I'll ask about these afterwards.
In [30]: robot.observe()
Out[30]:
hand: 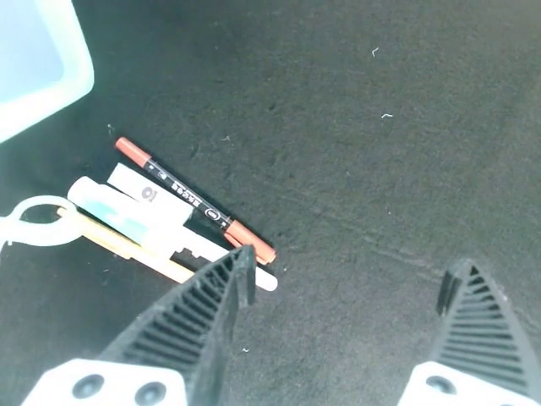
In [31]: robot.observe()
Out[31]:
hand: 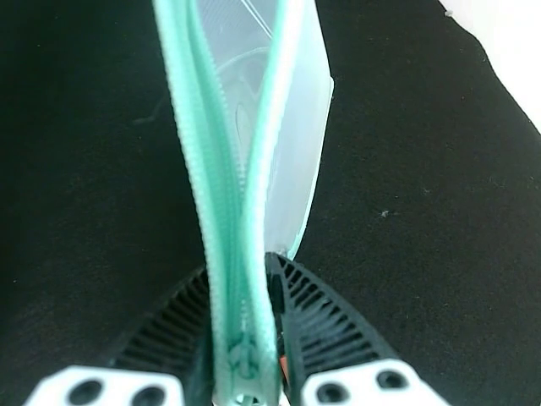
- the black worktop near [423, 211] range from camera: 291 millimetres
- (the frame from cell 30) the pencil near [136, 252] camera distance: 286 millimetres
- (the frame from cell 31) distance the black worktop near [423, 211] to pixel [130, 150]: 220 millimetres
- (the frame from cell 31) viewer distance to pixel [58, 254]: 256 millimetres
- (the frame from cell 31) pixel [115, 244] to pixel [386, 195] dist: 198 millimetres
